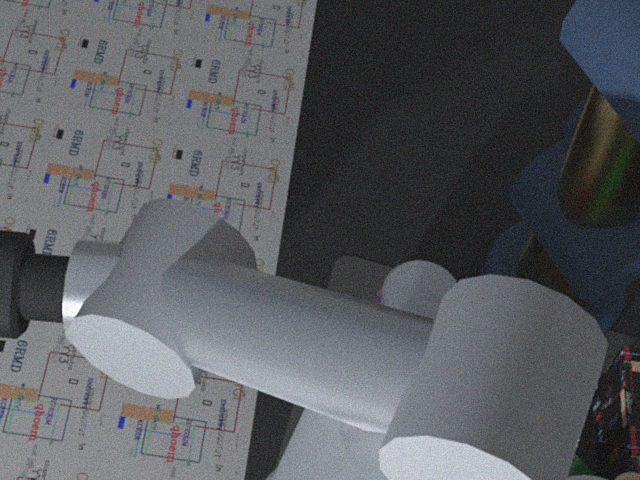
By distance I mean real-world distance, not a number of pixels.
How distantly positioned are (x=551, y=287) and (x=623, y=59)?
1.033 feet

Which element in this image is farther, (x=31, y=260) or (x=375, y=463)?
(x=31, y=260)

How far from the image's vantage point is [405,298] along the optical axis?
1064mm

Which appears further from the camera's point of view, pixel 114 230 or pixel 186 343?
pixel 114 230

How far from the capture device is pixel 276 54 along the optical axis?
88.67 inches

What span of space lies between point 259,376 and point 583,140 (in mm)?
313

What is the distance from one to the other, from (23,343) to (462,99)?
2.868 ft

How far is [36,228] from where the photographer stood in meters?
2.000

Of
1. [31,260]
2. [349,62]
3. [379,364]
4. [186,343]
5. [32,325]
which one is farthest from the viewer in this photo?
[32,325]

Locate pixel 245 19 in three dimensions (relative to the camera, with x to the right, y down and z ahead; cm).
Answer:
(-13.3, -39.5, 228.5)

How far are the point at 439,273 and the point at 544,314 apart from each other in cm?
34.1

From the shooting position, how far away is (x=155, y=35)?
88.09 inches

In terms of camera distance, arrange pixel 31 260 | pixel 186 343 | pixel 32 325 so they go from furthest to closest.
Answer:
pixel 32 325 → pixel 31 260 → pixel 186 343

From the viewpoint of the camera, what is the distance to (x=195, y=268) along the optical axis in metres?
0.935

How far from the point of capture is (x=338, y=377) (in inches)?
31.60

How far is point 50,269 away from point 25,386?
926 mm

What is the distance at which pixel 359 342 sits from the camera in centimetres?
79.8

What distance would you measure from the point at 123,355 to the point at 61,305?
0.204ft

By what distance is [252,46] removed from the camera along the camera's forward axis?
225.4 centimetres

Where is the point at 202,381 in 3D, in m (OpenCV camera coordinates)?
(-0.175, 0.211, 1.900)

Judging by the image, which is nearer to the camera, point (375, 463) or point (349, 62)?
point (375, 463)

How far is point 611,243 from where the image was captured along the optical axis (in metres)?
1.026

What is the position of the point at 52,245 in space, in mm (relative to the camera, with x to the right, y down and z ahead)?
(-417, 9, 1987)
